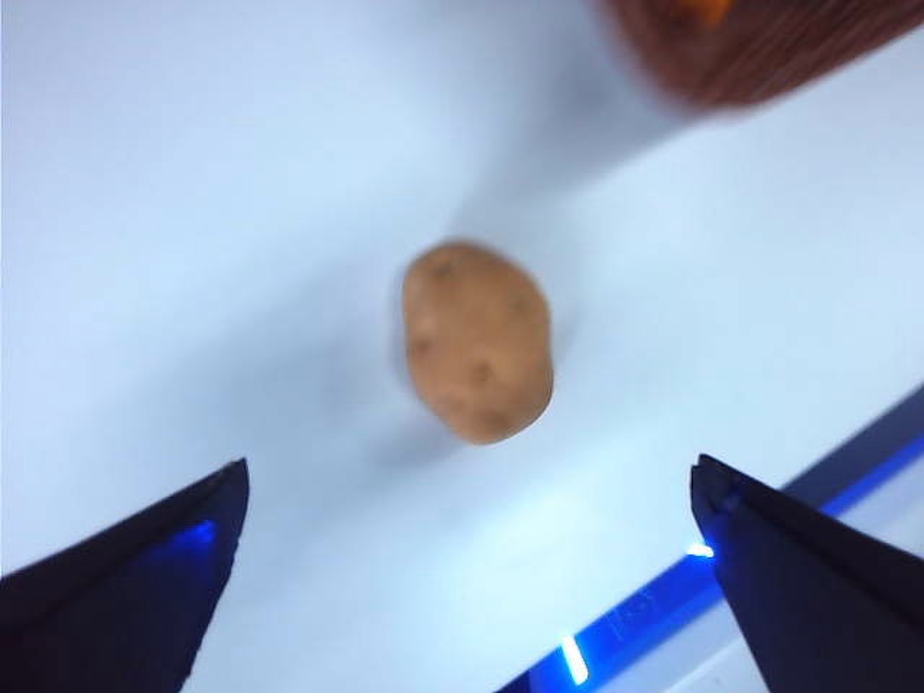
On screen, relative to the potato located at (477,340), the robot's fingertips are lower.
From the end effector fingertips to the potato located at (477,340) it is 5 inches.
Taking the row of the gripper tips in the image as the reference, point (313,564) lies below it.
